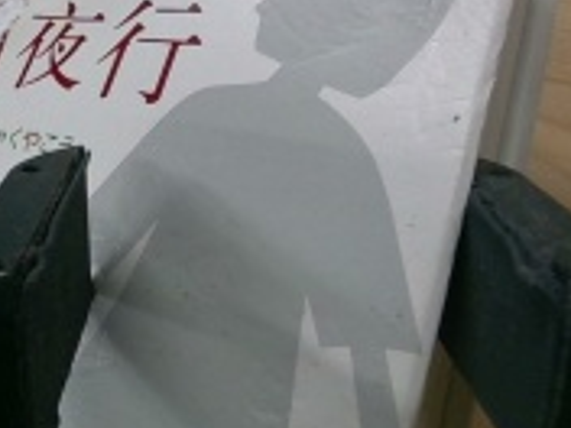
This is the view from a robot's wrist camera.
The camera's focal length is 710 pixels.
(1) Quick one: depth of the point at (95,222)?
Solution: About 4.0 inches from the camera.
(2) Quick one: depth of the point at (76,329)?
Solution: About 3.4 inches from the camera.
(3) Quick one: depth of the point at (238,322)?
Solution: About 3.5 inches from the camera.
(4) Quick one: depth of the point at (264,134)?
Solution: About 3.8 inches from the camera.
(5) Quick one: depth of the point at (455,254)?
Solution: About 3.4 inches from the camera.
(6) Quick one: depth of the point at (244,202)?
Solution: About 3.7 inches from the camera.
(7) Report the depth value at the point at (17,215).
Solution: It's about 3.0 inches away.
